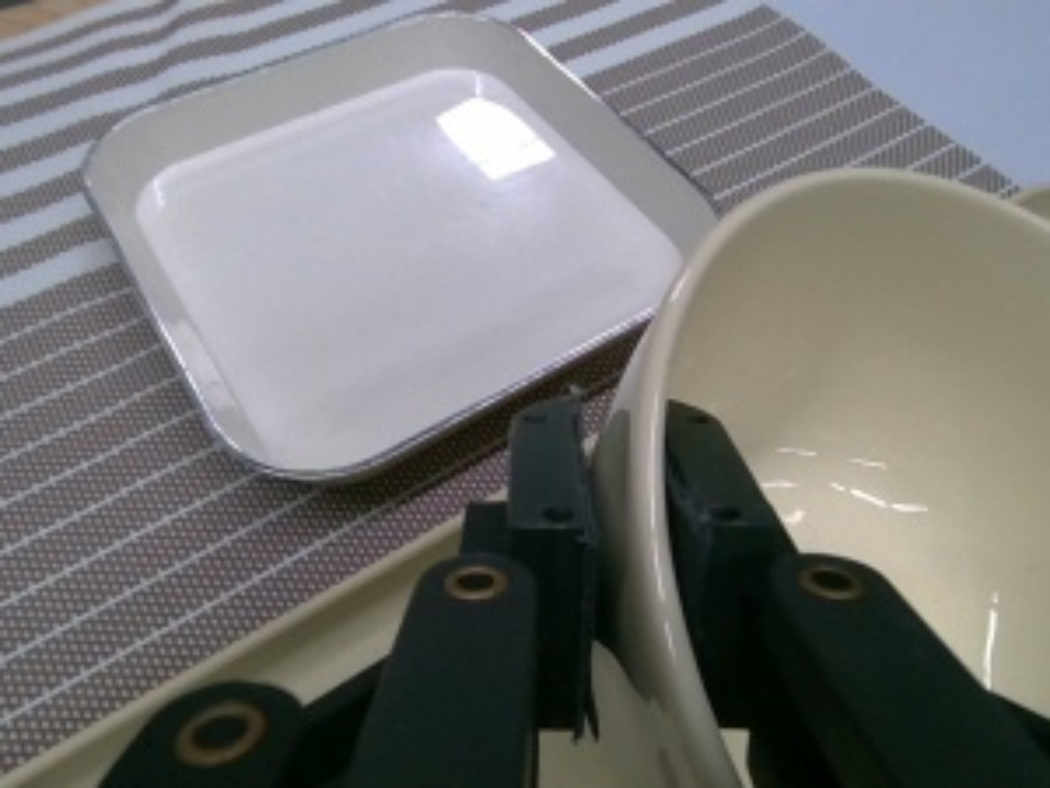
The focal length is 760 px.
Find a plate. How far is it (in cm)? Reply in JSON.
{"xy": [393, 246], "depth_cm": 23.0}
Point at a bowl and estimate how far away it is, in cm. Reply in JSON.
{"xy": [946, 527], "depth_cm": 14.4}
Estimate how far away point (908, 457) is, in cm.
14.3
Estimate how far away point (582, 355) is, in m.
0.20
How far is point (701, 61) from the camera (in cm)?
29.0
